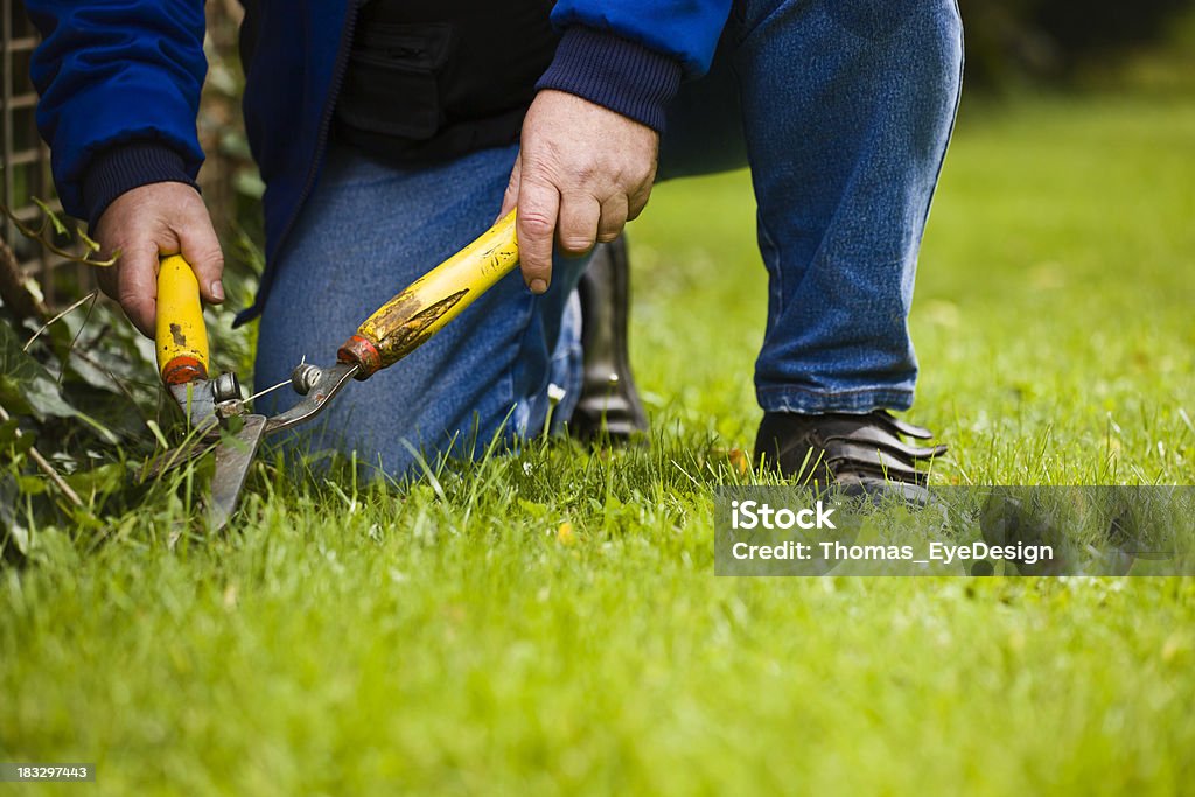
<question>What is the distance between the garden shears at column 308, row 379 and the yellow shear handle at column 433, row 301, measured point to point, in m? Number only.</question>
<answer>0.10</answer>
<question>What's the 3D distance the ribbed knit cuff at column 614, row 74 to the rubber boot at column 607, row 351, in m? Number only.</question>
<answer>0.46</answer>
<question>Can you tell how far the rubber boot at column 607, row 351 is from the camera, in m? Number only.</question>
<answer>1.56</answer>
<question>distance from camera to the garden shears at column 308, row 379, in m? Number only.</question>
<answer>1.13</answer>
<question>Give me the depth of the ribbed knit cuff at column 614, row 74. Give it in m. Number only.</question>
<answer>1.13</answer>
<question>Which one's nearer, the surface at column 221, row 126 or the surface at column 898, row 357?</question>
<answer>surface at column 898, row 357</answer>
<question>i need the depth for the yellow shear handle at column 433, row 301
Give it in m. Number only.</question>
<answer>1.13</answer>
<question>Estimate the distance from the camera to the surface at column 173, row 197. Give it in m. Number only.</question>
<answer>1.22</answer>
